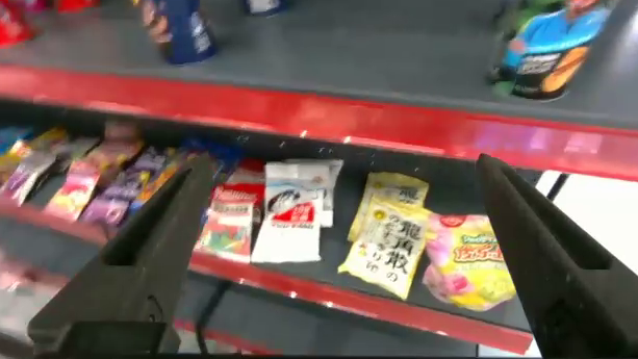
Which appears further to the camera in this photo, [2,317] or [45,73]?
[2,317]

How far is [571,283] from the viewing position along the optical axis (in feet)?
0.24

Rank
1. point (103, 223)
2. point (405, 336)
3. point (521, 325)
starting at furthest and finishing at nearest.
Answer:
point (405, 336)
point (103, 223)
point (521, 325)

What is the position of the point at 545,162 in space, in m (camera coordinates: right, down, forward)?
(0.190, -0.014, 0.287)

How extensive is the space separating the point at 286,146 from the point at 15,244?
1.19 m

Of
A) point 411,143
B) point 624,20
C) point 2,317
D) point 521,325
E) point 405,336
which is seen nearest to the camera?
point 411,143

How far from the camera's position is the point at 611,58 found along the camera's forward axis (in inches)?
12.97

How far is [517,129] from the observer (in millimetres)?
284

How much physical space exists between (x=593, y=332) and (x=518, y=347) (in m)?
0.65

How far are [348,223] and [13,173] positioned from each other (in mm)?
896

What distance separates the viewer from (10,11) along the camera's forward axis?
1.514 feet

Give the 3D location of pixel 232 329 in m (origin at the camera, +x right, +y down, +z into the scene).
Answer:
(-0.259, 0.449, 1.020)

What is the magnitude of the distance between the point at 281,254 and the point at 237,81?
0.42 meters

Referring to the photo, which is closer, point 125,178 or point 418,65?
point 418,65

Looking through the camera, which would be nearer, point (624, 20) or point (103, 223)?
point (624, 20)

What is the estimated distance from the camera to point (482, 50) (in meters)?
0.36

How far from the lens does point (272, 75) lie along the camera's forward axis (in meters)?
0.35

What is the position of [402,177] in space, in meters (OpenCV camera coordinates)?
(0.188, -0.005, 0.780)

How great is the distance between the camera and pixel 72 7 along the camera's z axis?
21.96 inches

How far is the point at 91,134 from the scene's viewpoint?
1019mm

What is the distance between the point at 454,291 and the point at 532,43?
437 mm

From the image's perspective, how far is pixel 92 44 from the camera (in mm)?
456

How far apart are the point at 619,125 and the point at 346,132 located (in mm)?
216
